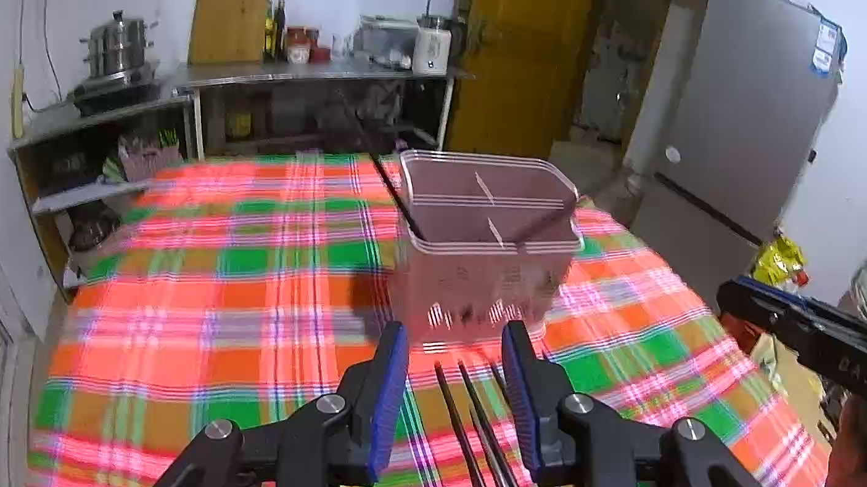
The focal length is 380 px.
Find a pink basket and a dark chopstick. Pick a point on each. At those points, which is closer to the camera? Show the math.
Pink basket: at (460, 282), depth ≈ 29.1 cm
Dark chopstick: at (474, 474), depth ≈ 22.9 cm
Depths: 22.9 < 29.1
Answer: dark chopstick
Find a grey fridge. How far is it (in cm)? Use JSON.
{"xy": [758, 96], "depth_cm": 84.1}
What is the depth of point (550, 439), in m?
0.069
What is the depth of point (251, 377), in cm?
25.0
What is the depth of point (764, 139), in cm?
86.4
